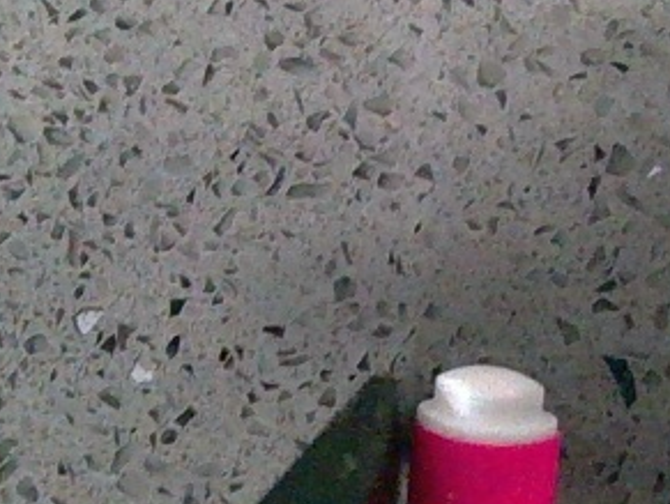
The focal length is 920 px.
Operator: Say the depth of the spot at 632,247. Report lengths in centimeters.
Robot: about 9.8 cm
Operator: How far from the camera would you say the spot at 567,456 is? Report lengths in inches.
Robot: about 3.9 in
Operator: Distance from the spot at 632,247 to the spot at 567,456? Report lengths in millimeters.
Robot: about 24 mm
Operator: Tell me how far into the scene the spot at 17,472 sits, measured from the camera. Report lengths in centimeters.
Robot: about 11.5 cm
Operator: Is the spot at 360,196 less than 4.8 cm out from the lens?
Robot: no
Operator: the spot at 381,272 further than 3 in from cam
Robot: yes
